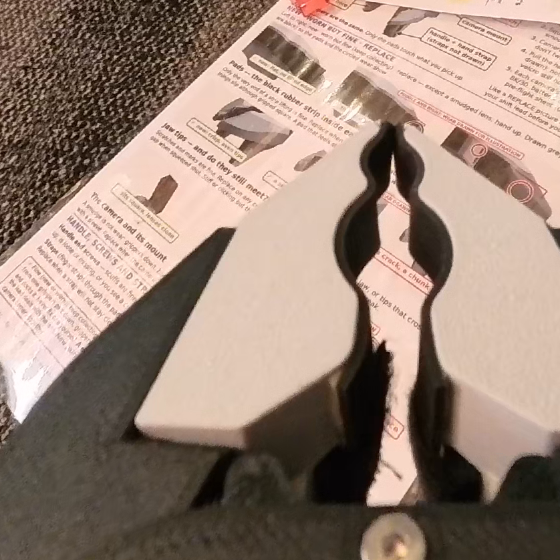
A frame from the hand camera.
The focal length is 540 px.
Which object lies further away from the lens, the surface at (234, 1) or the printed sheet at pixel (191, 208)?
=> the surface at (234, 1)
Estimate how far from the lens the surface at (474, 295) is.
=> 8.0 cm
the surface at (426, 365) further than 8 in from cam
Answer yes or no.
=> no
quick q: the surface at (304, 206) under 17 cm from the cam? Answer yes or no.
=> yes
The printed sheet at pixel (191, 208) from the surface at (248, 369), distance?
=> 29.2 cm
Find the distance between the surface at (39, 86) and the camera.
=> 45.1 cm
